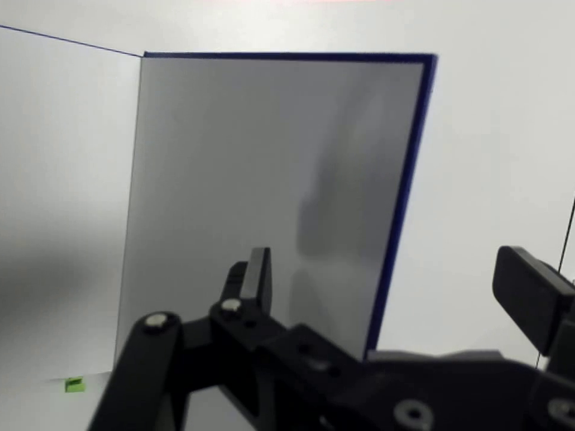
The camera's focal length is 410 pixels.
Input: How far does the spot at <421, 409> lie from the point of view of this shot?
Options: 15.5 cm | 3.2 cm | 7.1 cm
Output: 7.1 cm
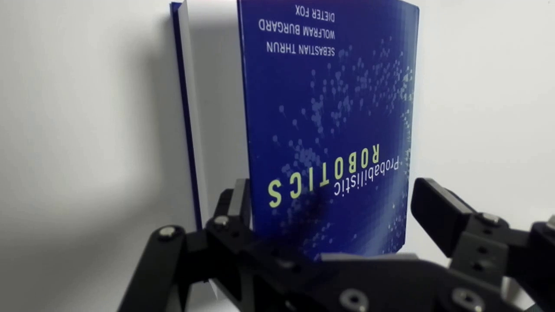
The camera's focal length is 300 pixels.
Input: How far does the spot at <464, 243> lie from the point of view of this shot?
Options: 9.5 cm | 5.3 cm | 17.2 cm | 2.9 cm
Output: 9.5 cm
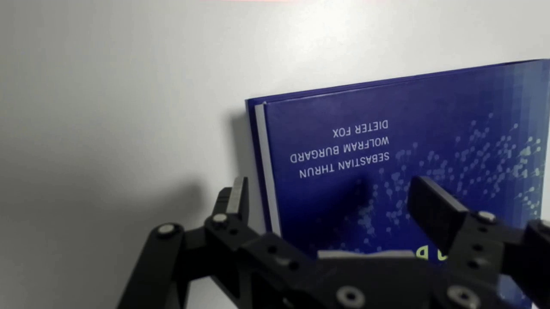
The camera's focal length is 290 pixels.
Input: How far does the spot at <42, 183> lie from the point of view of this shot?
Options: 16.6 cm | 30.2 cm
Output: 16.6 cm
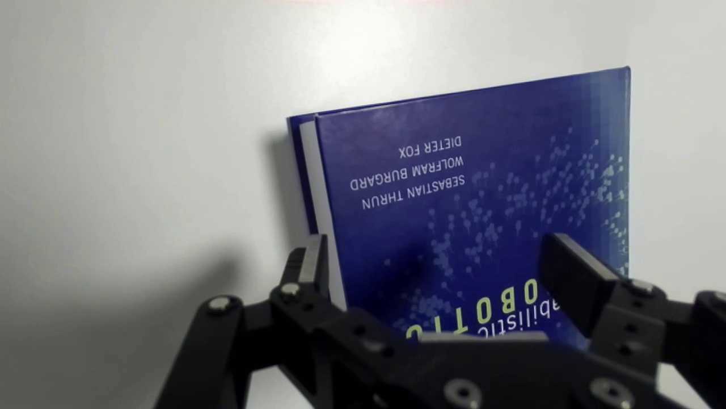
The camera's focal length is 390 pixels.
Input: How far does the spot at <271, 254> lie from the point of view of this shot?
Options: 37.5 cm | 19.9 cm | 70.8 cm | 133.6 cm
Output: 19.9 cm
